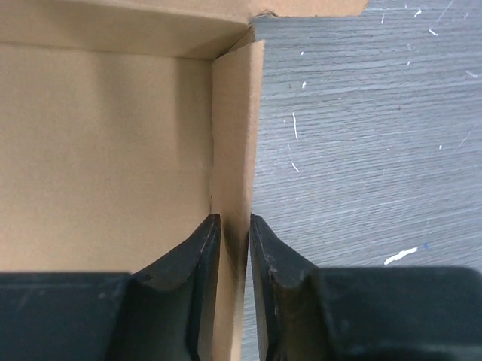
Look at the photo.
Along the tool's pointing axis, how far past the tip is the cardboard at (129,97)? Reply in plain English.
Ignoring sideways offset, the cardboard at (129,97) is ahead of the fingertips along the gripper's pointing direction by 4.9 cm.
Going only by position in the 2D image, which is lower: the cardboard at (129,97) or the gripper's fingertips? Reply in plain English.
In the 2D image, the gripper's fingertips appear lower than the cardboard at (129,97).
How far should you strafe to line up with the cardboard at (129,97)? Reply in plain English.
Measured sideways from the fingers, the position of the cardboard at (129,97) is 5.3 cm left.
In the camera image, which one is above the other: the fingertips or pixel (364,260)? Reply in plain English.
The fingertips appear above pixel (364,260) in the camera image.
